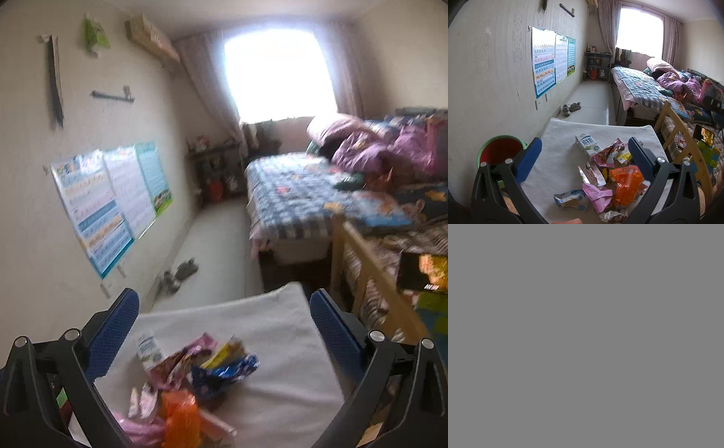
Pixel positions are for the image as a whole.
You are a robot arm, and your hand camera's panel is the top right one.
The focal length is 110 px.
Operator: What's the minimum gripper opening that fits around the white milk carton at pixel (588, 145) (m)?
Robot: Maybe 0.06 m.
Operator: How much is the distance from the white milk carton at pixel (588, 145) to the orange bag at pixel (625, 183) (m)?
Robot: Estimated: 0.19 m.
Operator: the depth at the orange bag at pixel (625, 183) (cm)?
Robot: Roughly 20 cm from the viewpoint.
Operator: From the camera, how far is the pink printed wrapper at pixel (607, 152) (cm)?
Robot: Looks like 32 cm.
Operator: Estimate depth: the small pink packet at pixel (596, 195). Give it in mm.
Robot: The depth is 145 mm.
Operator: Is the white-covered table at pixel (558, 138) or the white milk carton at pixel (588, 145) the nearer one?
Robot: Closer: the white milk carton
